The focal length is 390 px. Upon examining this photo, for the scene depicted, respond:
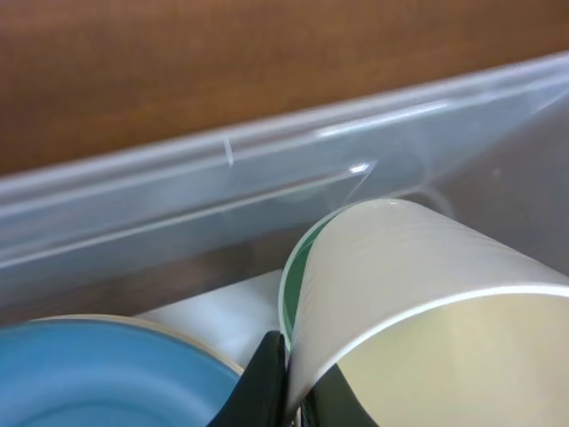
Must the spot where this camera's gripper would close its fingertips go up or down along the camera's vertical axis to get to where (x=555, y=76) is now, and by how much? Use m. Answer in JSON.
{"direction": "up", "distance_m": 0.077}

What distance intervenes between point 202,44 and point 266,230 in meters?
0.129

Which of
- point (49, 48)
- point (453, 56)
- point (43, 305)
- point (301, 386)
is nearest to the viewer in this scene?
point (301, 386)

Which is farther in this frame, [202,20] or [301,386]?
[202,20]

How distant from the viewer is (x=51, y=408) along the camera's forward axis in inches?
6.79

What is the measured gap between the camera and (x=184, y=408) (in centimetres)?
17.9

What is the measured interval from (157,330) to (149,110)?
0.143 m

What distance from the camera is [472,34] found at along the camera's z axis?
0.908 feet

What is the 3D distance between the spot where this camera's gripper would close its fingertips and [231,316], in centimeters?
13.1

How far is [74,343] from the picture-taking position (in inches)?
5.97

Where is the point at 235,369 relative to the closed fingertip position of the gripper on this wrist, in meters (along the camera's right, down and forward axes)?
(-0.021, 0.028, 0.058)

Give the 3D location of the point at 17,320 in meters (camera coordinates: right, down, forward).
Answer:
(-0.142, 0.057, 0.207)

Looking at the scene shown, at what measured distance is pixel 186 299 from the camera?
0.717 ft

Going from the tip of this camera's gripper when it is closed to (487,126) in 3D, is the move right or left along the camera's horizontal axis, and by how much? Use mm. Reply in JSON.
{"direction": "right", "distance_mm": 76}

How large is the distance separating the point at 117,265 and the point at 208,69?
0.132 m

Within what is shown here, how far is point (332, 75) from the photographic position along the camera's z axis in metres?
0.257

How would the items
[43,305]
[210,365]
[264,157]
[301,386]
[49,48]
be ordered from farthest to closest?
[49,48] > [43,305] > [210,365] > [264,157] > [301,386]

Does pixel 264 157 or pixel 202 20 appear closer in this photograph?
pixel 264 157

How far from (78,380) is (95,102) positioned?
0.512ft

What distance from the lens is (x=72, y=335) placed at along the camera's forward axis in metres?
0.148

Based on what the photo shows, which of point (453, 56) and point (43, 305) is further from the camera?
point (453, 56)

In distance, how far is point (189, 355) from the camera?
15.2 cm

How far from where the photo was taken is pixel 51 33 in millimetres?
238

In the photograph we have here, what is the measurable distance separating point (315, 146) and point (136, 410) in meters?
0.153

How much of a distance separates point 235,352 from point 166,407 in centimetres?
4.8

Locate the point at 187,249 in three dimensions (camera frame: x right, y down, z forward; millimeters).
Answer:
(-54, 20, 220)

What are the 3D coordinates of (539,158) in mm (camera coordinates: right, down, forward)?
(117, -25, 171)
